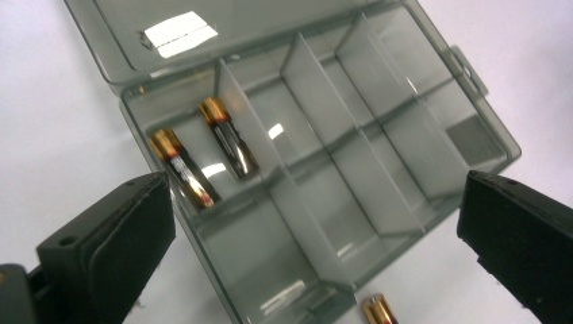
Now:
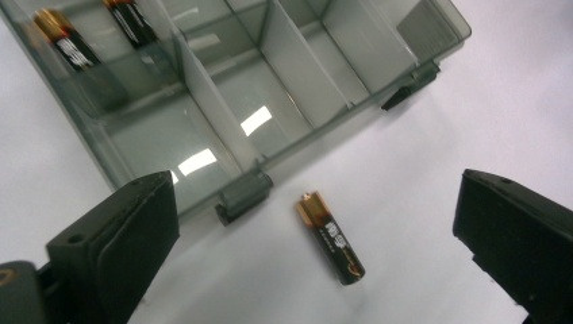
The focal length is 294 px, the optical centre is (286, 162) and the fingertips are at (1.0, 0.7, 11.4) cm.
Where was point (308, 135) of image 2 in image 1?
[384, 259]
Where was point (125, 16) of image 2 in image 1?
[223, 133]
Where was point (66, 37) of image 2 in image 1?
[178, 155]
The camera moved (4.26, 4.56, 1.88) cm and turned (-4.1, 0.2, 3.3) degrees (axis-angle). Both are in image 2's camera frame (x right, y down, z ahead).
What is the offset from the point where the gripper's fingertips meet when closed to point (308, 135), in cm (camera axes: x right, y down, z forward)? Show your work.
In image 1: (384, 259)
Lens distortion: small
Without the rotation = (384, 259) rotated by (4.1, -0.2, -3.3) degrees = (386, 230)
Shift in y = 230 − 135 = 95 px
Pixels from centre = 230 − 162 = 68 px
Depth = (focal length × move down − pixels from centre × move ahead) / shift = (294 × 4.56 − 68 × 1.88) / 95 = (1340.64 − 127.84) / 95 = 1212.8 / 95 = 12.8 cm
Right of the camera = (x − centre x) × depth / focal length = (308 − 286) × 12.8 / 294 = 1.0 cm
Down from the camera = (y − centre y) × depth / focal length = (135 − 162) × 12.8 / 294 = -1.2 cm
From the fingertips = (right, down, depth) − fingertips = (1.0, -1.2, 12.8) − (1.0, 0.7, 11.4) = (0.0, -1.9, 1.4) cm
Between the fingers? no
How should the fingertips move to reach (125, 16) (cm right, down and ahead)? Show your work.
In image 1: (223, 133)
Lens distortion: small
Without the rotation = (223, 133) rotated by (4.1, -0.2, -3.3) degrees = (219, 115)
Shift in y = 115 − 16 = 99 px
Pixels from centre = 115 − 162 = -47 px
Depth = (focal length × move down − pixels from centre × move ahead) / shift = (294 × 4.56 − (-47) × 1.88) / 99 = (1340.64 − (-88.36)) / 99 = 1429 / 99 = 14.4 cm
Right of the camera = (x − centre x) × depth / focal length = (125 − 286) × 14.4 / 294 = -7.9 cm
Down from the camera = (y − centre y) × depth / focal length = (16 − 162) × 14.4 / 294 = -7.2 cm
From the fingertips = (right, down, depth) − fingertips = (-7.9, -7.2, 14.4) − (1.0, 0.7, 11.4) = (-8.9, -7.9, 3.0) cm
Between the fingers? no
